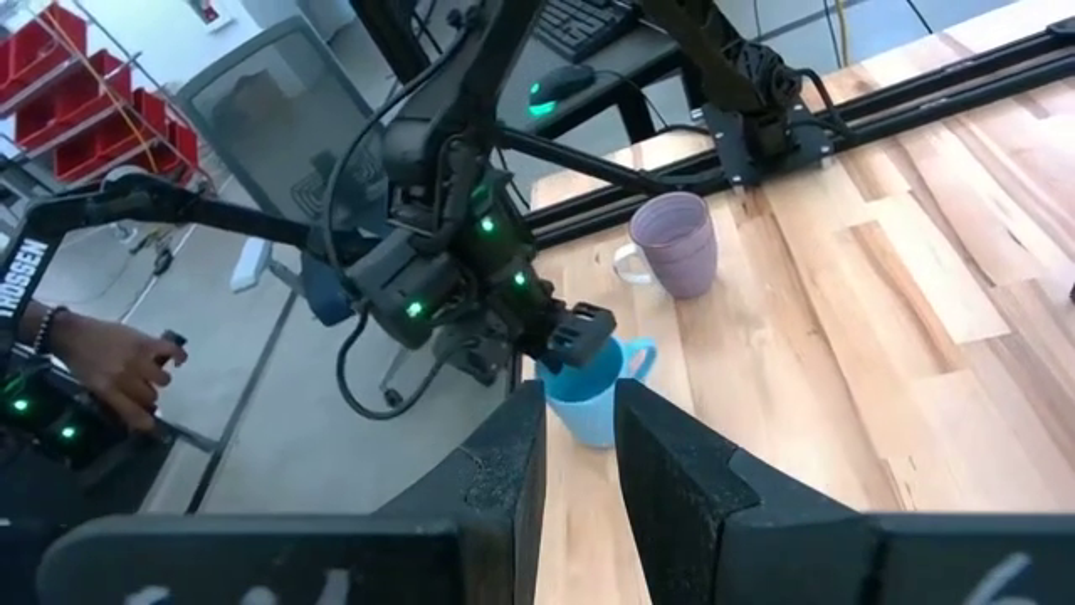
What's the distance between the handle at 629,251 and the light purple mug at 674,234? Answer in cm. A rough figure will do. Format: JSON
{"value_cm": 5}
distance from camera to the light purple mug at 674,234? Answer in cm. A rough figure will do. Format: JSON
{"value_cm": 60}
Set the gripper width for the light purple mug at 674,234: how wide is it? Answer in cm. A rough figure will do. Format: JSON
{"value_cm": 10}
